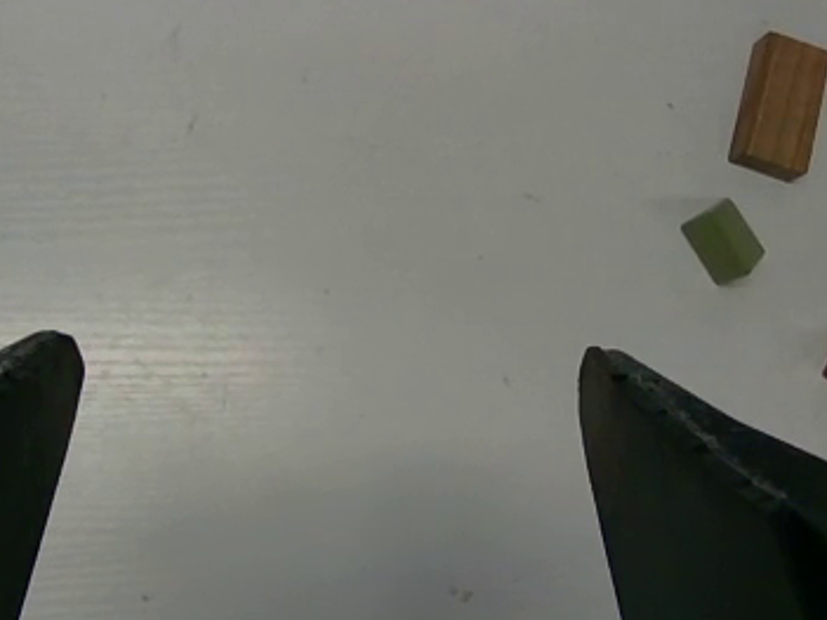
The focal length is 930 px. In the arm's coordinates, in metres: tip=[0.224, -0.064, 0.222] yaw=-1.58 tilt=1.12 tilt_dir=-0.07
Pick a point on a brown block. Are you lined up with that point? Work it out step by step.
Brown block: pixel (788, 71)
Going straight down, the gripper lands at: (271, 427)
Gap right in the picture ≈ 0.216 m
Gap up in the picture ≈ 0.153 m
Picture right, in the arm's axes = (cos(yaw), sin(yaw)) = (cos(-1.58), sin(-1.58)) = (-0.009, -1.000)
Picture up, in the arm's axes = (-sin(yaw), cos(yaw)) = (1.000, -0.009)
Move = gap right · picture right + gap up · picture up = 0.216 · (-0.009, -1.000) + 0.153 · (1.000, -0.009) = (0.151, -0.217) m
Target = tip + move = (0.224, -0.064) + (0.151, -0.217) = (0.375, -0.281) m
Distance to move = √(0.151² + (-0.217)²) = 0.264 m
Lined up (within 0.02 m)? 0.264 ≥ 0.02, so no
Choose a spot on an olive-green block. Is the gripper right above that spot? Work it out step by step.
Olive-green block: pixel (719, 232)
Going straight down, the gripper lands at: (271, 427)
Gap right in the picture ≈ 0.182 m
Gap up in the picture ≈ 0.082 m
Picture right, in the arm's axes = (cos(yaw), sin(yaw)) = (cos(-1.58), sin(-1.58)) = (-0.009, -1.000)
Picture up, in the arm's axes = (-sin(yaw), cos(yaw)) = (1.000, -0.009)
Move = gap right · picture right + gap up · picture up = 0.182 · (-0.009, -1.000) + 0.082 · (1.000, -0.009) = (0.080, -0.183) m
Target = tip + move = (0.224, -0.064) + (0.080, -0.183) = (0.304, -0.247) m
Distance to move = √(0.080² + (-0.183)²) = 0.200 m
Lined up (within 0.02 m)? 0.200 ≥ 0.02, so no
